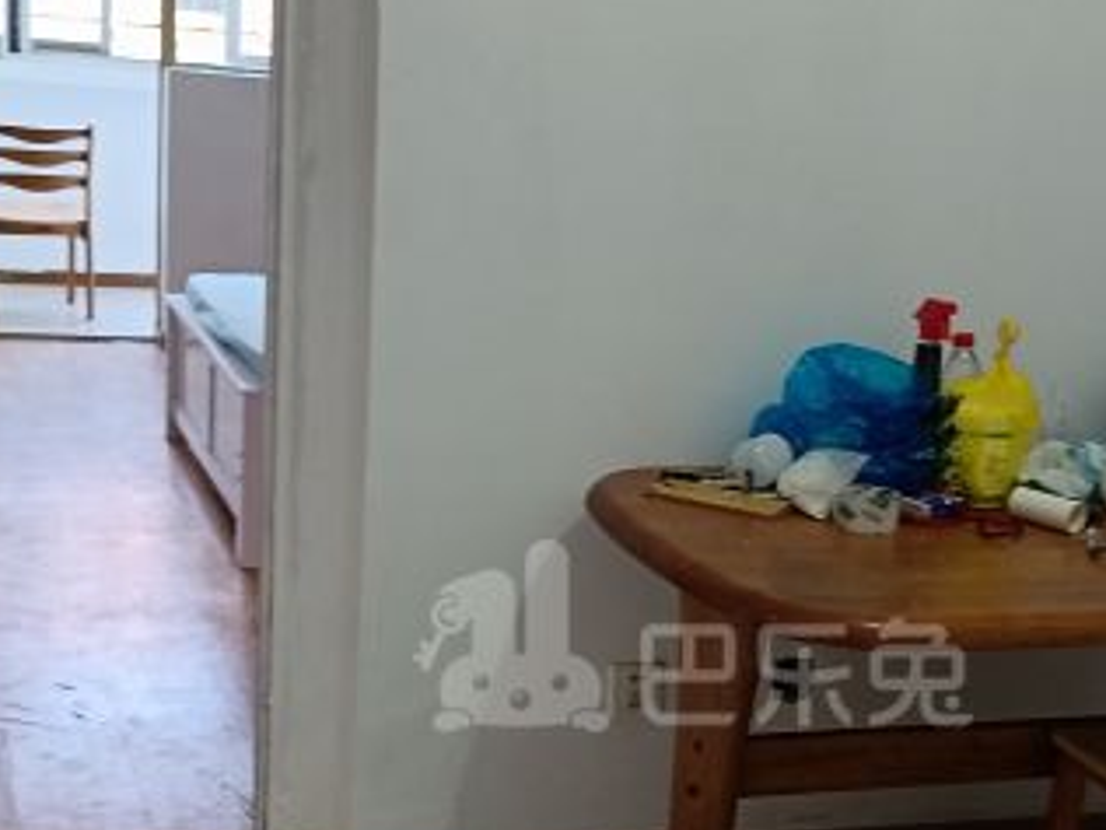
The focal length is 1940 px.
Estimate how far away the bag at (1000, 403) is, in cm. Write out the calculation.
Opposite edges: (1000, 323), (999, 507)
True size ≈ 27.8 cm
Size in pixels = √((1000 - 999)² + (507 - 323)²) = 184 px
Depth = focal length × true size / size in pixels = 1940 × 27.8 / 184 = 293.1 cm
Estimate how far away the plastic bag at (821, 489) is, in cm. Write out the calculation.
Opposite edges: (851, 451), (800, 514)
True size ≈ 11.4 cm
Size in pixels = √((851 - 800)² + (514 - 451)²) = 81 px
Depth = focal length × true size / size in pixels = 1940 × 11.4 / 81 = 273.0 cm
